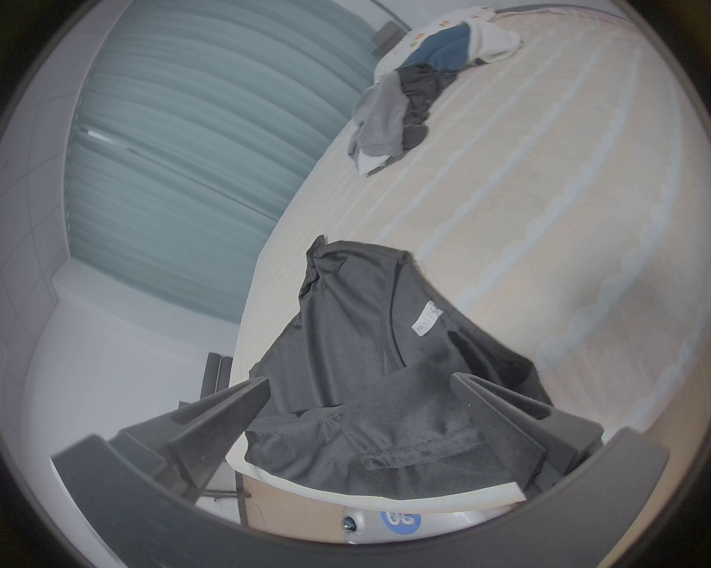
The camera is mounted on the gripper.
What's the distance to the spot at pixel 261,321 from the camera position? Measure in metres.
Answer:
0.662 m
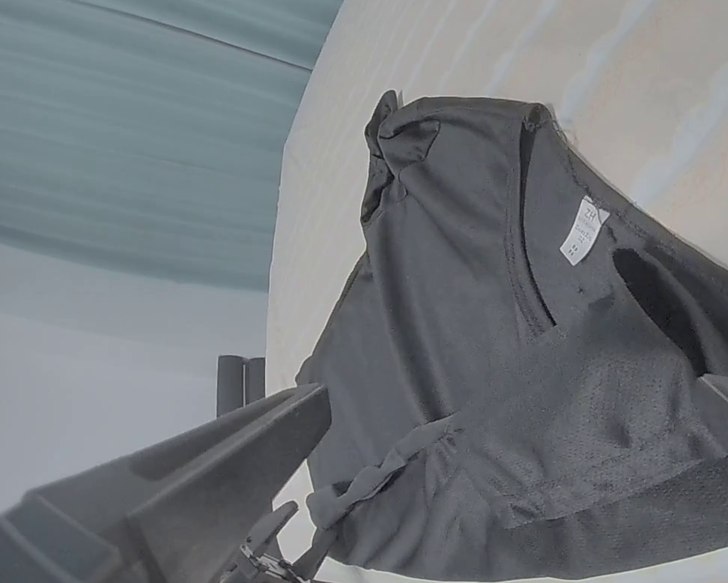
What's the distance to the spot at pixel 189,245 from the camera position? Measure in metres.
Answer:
2.452 m
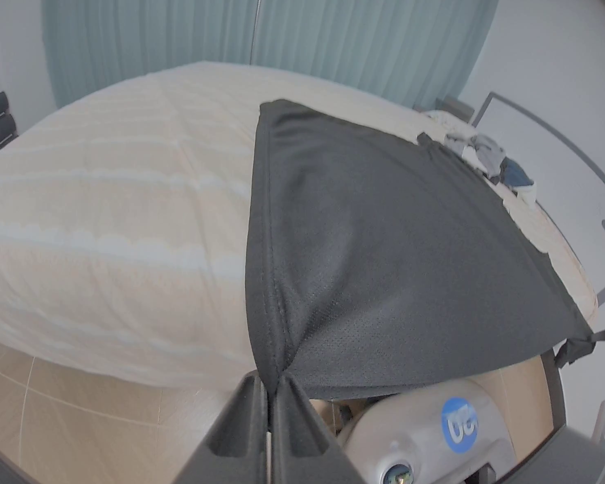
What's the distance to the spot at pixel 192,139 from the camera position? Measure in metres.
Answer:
0.211 m
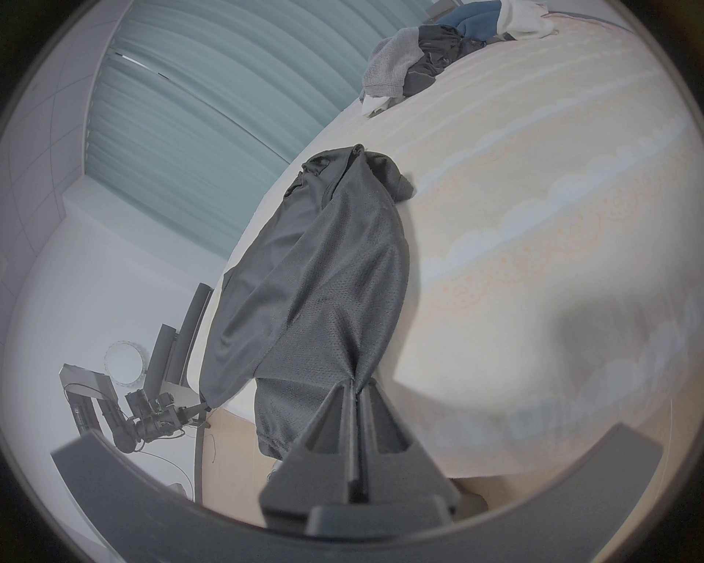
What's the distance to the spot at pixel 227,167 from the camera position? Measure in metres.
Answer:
1.409 m
